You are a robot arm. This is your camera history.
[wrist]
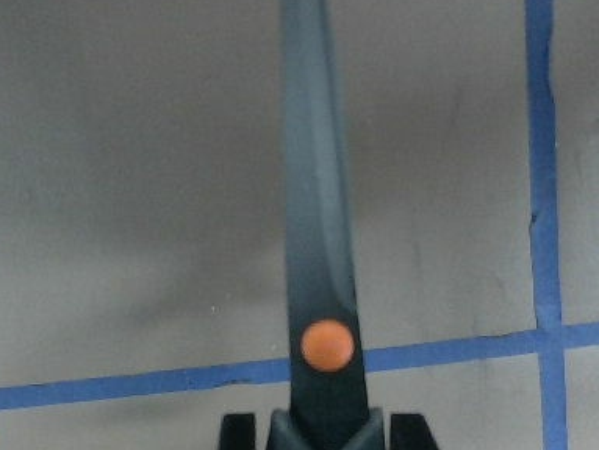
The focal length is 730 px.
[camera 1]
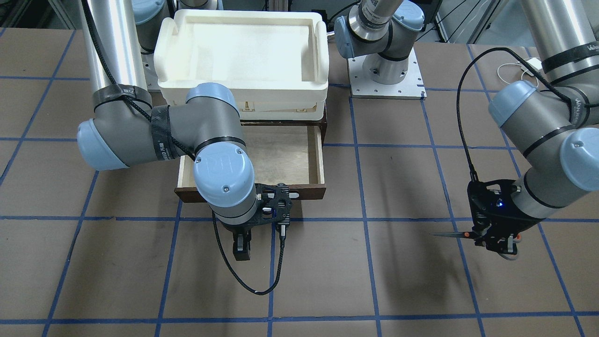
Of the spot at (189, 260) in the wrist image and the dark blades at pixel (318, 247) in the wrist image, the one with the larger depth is the spot at (189, 260) in the wrist image.
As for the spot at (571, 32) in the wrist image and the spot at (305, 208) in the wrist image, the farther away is the spot at (571, 32) in the wrist image.
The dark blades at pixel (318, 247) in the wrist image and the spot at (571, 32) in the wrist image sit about 177 mm from each other.
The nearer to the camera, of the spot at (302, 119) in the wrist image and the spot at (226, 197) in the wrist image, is the spot at (302, 119) in the wrist image.
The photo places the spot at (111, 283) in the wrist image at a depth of 286 mm.
